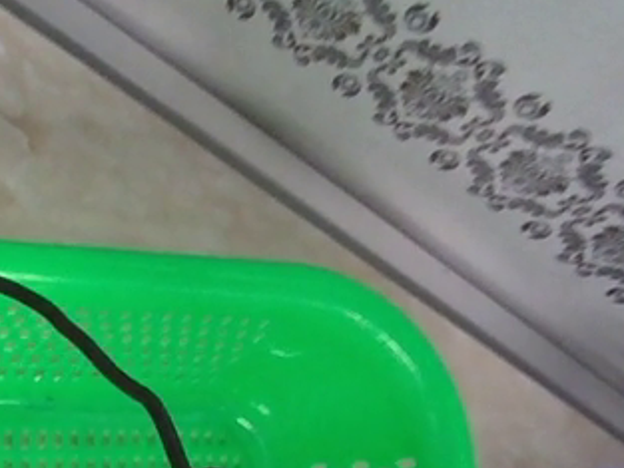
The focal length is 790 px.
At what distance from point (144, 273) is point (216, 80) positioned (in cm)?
18.4

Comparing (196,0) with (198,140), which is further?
(198,140)

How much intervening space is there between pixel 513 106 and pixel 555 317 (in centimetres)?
15.3

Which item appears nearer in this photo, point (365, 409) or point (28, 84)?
point (365, 409)

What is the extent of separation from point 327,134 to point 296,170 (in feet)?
0.08

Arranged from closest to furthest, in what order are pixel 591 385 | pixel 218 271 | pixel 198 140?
pixel 218 271
pixel 198 140
pixel 591 385

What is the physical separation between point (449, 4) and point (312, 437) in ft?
0.59

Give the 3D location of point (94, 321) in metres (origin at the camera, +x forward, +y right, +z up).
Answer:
(0.253, -0.072, -0.029)

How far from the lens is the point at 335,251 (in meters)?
0.40

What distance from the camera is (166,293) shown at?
0.25 m

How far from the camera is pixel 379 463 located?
29.6 centimetres

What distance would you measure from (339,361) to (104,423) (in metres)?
0.10

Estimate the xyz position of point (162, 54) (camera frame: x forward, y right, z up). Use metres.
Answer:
(0.399, -0.076, 0.090)

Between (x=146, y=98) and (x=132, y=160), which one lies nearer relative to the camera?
(x=132, y=160)

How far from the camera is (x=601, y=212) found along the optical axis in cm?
37.9

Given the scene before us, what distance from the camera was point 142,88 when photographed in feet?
1.27

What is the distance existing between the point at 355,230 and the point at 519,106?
10.9 centimetres

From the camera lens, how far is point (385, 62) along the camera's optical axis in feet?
1.16

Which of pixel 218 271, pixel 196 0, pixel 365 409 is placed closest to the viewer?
pixel 218 271

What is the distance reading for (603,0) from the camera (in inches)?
11.61

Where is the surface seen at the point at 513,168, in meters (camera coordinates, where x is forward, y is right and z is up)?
(0.378, 0.090, 0.029)

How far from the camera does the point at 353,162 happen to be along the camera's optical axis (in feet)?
1.37

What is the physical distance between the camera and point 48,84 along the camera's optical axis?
349 millimetres
